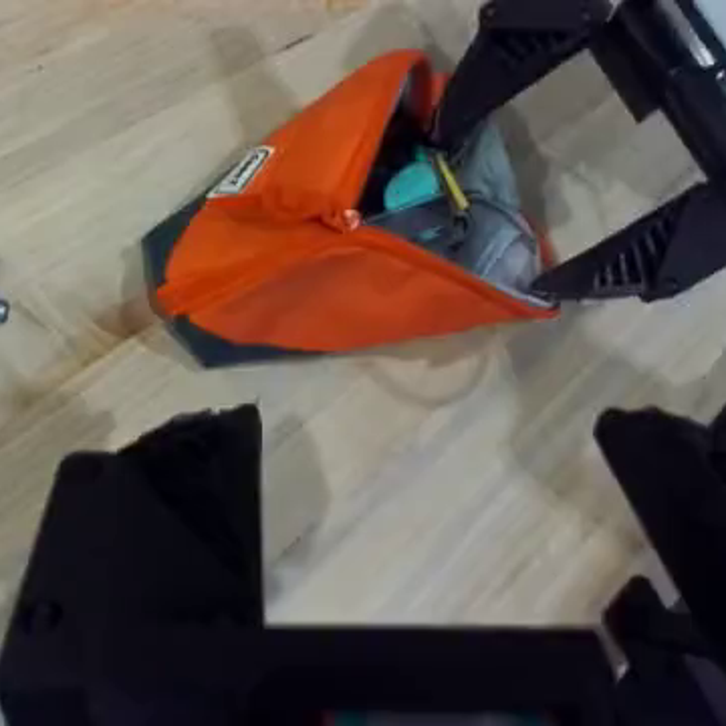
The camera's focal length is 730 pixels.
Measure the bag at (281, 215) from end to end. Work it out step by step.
True size ≈ 21.6 cm
Edge pixels: (145, 238), (513, 178)
Apparent size = √((513 − 145)² + (238 − 178)²) = 373 px
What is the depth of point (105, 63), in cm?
37.9
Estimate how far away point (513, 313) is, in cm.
38.5
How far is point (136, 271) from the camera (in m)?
0.373
